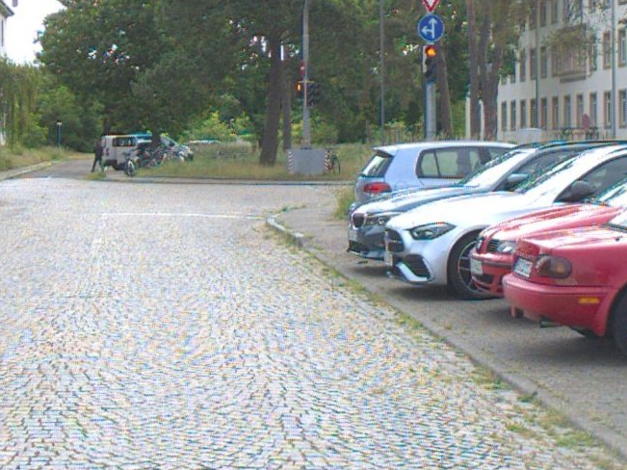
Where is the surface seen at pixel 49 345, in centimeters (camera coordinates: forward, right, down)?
(1159, -197, 79)

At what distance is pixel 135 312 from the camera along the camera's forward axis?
13.9 meters

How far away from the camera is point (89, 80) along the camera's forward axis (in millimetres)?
75771

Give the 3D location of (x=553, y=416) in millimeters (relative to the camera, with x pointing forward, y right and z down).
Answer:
(9379, 1405, 1013)

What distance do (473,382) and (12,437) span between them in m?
3.69

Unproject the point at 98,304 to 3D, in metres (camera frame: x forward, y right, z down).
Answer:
(14.60, -2.03, 0.63)

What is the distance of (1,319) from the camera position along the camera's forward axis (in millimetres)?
13262

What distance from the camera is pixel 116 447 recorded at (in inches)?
310

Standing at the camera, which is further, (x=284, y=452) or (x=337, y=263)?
(x=337, y=263)

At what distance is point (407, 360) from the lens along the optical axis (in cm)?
1150

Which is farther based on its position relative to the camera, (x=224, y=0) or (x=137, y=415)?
(x=224, y=0)

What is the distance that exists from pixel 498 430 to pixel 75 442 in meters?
2.36

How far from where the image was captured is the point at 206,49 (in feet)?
201

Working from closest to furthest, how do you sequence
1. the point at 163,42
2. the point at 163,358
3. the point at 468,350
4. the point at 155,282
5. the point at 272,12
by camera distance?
the point at 163,358 < the point at 468,350 < the point at 155,282 < the point at 272,12 < the point at 163,42

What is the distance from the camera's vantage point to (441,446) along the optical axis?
8.19 meters

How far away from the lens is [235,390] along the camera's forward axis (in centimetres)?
971

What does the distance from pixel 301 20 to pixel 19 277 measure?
44.0 m

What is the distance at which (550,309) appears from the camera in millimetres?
11282

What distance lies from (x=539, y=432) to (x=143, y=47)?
6718cm

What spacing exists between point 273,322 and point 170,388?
3.77 m

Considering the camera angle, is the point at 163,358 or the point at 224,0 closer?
the point at 163,358

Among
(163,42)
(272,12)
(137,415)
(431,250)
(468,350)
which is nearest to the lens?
(137,415)

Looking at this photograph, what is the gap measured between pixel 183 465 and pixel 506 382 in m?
3.66
